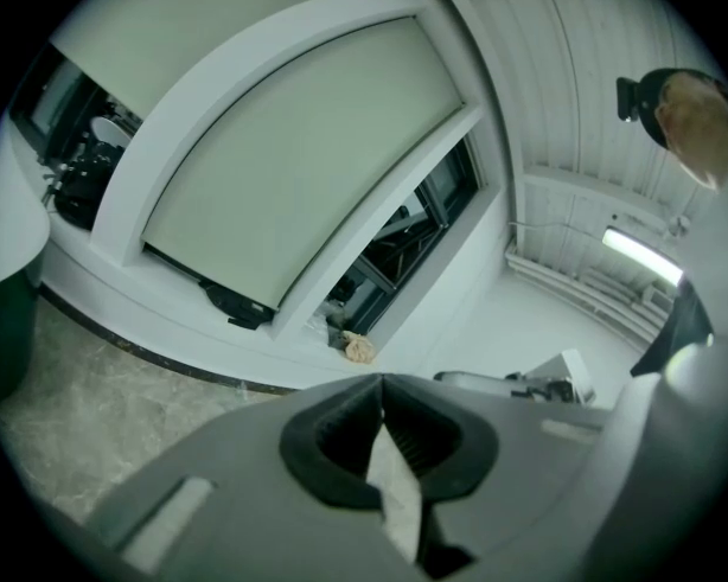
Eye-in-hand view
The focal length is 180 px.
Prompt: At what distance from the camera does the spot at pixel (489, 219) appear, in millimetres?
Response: 1350 millimetres

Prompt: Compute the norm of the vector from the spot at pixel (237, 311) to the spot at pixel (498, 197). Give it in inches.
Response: 83.5 inches

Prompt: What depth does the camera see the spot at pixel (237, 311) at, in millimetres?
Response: 711 millimetres

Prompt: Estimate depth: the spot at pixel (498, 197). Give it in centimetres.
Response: 128.1 centimetres

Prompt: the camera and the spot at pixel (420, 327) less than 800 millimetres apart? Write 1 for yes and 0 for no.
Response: 0

